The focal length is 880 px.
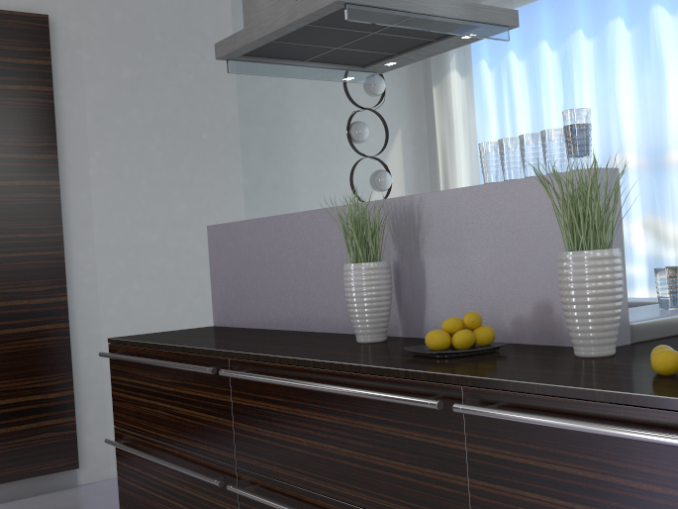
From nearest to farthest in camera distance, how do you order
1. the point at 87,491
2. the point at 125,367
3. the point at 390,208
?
the point at 390,208 → the point at 125,367 → the point at 87,491

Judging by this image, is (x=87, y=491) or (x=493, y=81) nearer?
(x=87, y=491)

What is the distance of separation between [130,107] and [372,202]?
8.47 feet

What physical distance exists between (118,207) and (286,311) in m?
1.94

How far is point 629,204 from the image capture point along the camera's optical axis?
5599mm

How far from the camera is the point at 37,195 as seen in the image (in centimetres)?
469

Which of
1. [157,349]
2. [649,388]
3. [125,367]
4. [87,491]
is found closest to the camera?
[649,388]

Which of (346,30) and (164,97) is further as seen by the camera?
(164,97)

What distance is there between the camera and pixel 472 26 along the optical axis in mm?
3490

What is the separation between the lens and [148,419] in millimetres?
3364

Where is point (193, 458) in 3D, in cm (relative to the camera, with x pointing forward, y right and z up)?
(304, -49, -69)

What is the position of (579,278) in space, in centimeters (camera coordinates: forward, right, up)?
(196, 54, -5)

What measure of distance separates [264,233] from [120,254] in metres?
1.72

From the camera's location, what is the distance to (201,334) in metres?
3.53

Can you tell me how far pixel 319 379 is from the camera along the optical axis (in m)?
2.34

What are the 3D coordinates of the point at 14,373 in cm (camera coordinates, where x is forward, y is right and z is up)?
(459, -164, -60)

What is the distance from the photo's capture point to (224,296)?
12.6 feet

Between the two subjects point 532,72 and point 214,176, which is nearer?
point 214,176

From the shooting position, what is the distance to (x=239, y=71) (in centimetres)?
397

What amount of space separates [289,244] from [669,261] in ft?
9.87

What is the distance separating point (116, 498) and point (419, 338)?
2395mm

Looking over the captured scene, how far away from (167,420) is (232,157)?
2.46 meters

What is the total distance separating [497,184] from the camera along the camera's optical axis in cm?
240
